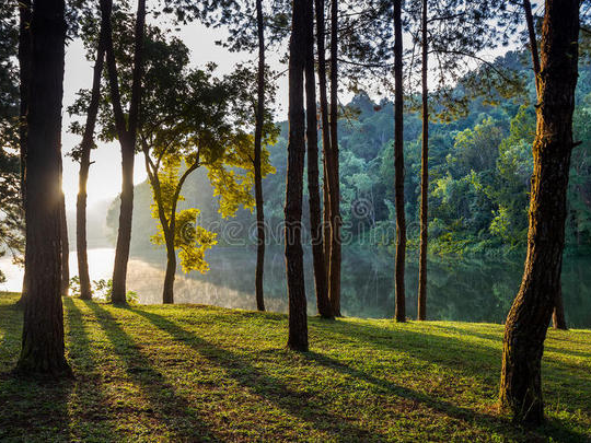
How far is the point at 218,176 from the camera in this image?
15513mm

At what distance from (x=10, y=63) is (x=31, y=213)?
14.3 meters

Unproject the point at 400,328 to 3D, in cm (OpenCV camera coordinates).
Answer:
(265, 272, 840)

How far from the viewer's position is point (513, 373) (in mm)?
3249

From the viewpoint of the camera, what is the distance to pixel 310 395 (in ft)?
12.5

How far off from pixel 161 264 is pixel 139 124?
42.7 meters

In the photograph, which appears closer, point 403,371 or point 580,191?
point 403,371

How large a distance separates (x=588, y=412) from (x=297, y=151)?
494 centimetres

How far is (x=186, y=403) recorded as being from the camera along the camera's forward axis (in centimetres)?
351

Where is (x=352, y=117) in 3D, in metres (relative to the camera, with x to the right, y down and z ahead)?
(2.03, -3.66, 11.76)

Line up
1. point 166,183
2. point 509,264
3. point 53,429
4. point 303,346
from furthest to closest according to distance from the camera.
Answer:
1. point 509,264
2. point 166,183
3. point 303,346
4. point 53,429

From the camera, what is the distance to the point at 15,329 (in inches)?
249

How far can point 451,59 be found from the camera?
34.3 feet

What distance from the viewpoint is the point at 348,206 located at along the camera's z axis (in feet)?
200

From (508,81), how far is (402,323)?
789 centimetres

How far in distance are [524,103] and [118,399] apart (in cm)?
1382

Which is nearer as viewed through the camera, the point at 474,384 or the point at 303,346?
the point at 474,384

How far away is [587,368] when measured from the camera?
16.8ft

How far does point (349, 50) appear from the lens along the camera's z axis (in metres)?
11.0

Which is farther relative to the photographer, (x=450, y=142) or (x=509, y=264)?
(x=450, y=142)

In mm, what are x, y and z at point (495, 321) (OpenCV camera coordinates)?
(9635, 4803, 15813)

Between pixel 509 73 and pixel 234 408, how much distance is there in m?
11.8

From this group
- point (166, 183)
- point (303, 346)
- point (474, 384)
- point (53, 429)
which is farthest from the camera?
point (166, 183)
